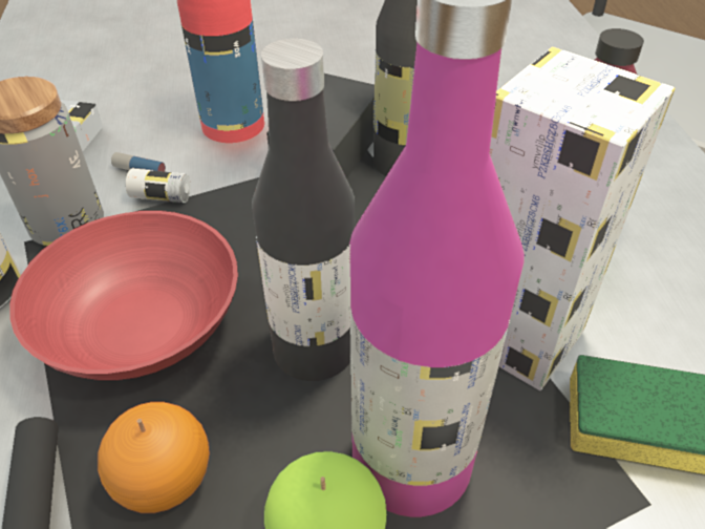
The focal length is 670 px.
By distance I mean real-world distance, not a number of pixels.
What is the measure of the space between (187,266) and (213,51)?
205 millimetres

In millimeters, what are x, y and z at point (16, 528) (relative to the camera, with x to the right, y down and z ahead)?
(-185, 145, 371)

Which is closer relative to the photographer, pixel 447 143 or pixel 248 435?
pixel 447 143

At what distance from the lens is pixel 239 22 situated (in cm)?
59.3

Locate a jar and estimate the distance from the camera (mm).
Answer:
(38,156), 498 mm

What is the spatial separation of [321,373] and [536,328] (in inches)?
5.80

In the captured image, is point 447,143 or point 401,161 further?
point 401,161

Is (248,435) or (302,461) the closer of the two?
(302,461)

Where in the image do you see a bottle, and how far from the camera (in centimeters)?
(434, 271), 26.1 centimeters

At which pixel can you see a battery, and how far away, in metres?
[135, 163], 0.628 metres

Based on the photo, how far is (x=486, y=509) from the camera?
403 millimetres

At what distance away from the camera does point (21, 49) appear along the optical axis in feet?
2.650

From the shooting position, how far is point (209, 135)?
2.209 ft

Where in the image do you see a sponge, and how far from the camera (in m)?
(649, 415), 0.416 m

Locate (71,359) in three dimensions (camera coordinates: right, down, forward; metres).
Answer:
(-0.193, 0.065, 0.464)

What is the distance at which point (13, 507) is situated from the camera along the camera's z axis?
1.247ft

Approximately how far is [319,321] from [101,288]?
200 millimetres

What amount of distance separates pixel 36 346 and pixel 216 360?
11.9cm

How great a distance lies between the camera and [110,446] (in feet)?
1.232

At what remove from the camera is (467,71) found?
0.218 m

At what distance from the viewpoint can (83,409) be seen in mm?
454
